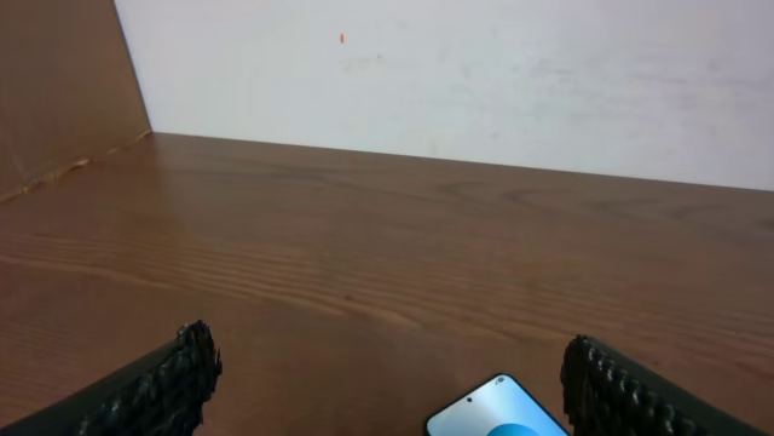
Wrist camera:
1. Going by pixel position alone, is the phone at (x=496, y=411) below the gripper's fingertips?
yes
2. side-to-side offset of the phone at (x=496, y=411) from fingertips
right by 68 millimetres
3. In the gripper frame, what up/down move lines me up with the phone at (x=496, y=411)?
down by 148 millimetres
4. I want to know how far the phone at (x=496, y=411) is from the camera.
249 millimetres
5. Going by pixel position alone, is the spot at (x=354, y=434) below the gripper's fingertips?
yes
